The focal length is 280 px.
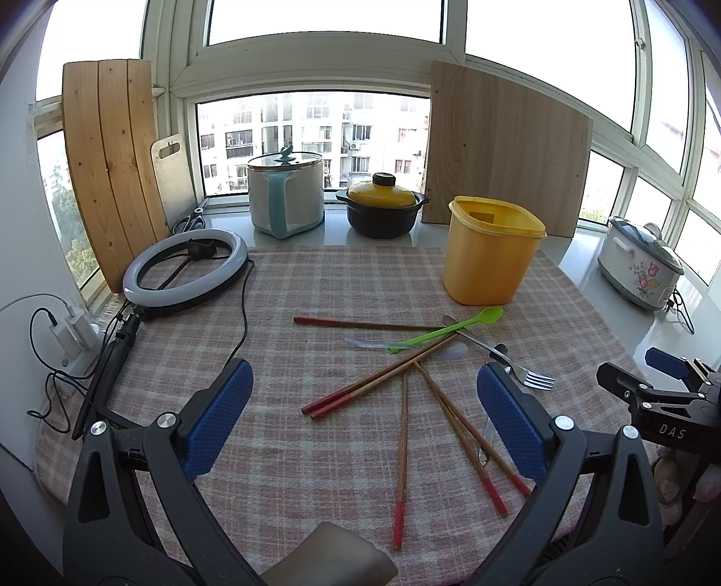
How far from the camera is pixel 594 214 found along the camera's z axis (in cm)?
82.3

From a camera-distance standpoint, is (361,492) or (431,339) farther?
(431,339)

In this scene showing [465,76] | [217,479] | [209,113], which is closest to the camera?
[217,479]

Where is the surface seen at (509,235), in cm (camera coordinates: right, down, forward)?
(19.2, -6.4, 32.2)

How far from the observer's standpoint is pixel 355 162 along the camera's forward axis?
0.70 meters

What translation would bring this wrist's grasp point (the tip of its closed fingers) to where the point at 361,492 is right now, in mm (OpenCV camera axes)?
(-1, 147, 64)

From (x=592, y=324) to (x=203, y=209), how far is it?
0.94 meters

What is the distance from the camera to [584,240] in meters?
0.72

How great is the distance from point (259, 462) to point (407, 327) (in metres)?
0.25

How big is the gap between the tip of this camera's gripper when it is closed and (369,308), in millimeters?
265

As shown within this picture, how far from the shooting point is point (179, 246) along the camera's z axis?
488 mm

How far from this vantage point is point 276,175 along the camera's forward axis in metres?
0.46

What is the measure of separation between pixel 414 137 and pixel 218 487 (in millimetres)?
809

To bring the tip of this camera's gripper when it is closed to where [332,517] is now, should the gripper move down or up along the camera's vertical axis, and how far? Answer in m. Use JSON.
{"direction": "down", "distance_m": 0.161}

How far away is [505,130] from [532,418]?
71.1 cm

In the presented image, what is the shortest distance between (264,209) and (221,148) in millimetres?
314

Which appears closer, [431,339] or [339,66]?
[431,339]

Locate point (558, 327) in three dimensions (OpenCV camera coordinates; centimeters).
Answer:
(32.5, 7.1, 37.4)

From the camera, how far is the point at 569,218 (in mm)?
676

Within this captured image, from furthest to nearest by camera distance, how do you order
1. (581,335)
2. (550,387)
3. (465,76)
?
(465,76)
(581,335)
(550,387)

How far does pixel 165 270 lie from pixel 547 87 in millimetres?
1102

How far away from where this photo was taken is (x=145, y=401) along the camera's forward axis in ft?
0.75

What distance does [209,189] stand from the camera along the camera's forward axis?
68.7 centimetres

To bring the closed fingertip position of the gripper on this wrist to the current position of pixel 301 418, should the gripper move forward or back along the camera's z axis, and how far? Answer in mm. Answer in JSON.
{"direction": "forward", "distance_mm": 122}

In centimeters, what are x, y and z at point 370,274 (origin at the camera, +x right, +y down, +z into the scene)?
(1.3, -1.7, 46.2)

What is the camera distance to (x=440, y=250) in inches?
21.45

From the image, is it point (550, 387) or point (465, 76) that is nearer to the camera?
point (550, 387)
